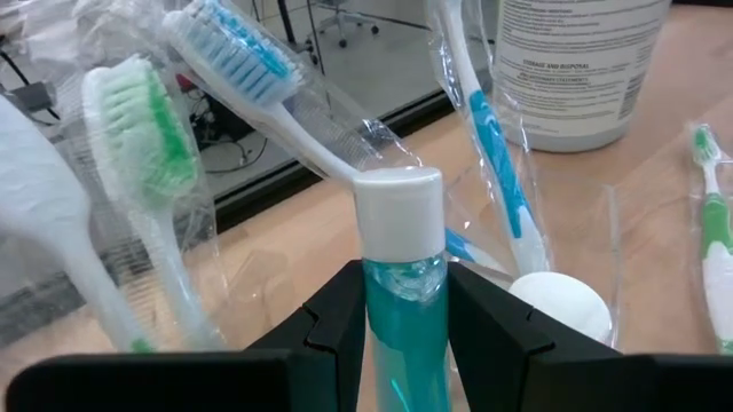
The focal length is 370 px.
**Question:** Estimate depth: the teal tube at <400, 309>. Measure in centimeters. Roughly is fine. Answer in JSON.
**Answer:** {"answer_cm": 9}

**Question:** Between the teal tube at <400, 309> and the surface at <258, 177>, what's the distance? Measure in centimeters. Roughly is fine. Answer in JSON.
**Answer:** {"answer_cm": 22}

**Question:** Tell me how far into the scene the white cap at <400, 218> sits, measured from the camera. Measure in centimeters. Roughly is fine. Answer in JSON.
**Answer:** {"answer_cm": 9}

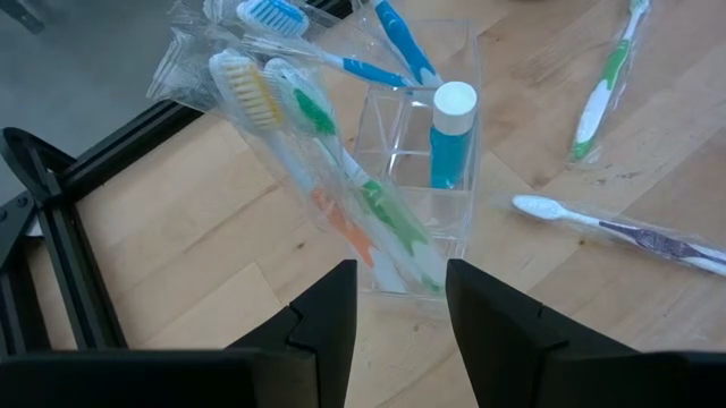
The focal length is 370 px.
**Question:** Estimate depth: the surface at <286, 253>. Measure in centimeters. Roughly is fine. Answer in JSON.
**Answer:** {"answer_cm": 28}

**Question:** Between the surface at <583, 125> and the white cap at <455, 105>, what's the distance? Measure in centimeters. Roughly is fine. Answer in JSON.
**Answer:** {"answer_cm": 13}

**Question:** Tell me how far into the scene the surface at <32, 54> sits, measured from the camera. Measure in centimeters. Roughly is fine. Answer in JSON.
**Answer:** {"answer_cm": 185}

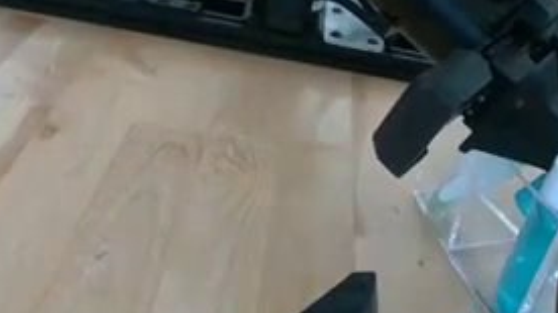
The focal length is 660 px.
**Question:** Estimate depth: the cup at <476, 231>. Measure in centimeters. Roughly is fine. Answer in JSON.
**Answer:** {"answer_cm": 38}

**Question:** Between the cup at <476, 231> and the tube at <532, 257>, what's the distance? Measure in centimeters. Roughly is fine. Answer in JSON.
**Answer:** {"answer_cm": 9}

**Question:** Tell me how far into the scene the tube at <532, 257> sits, measured from the camera. Measure in centimeters. Roughly is fine. Answer in JSON.
**Answer:** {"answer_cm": 29}

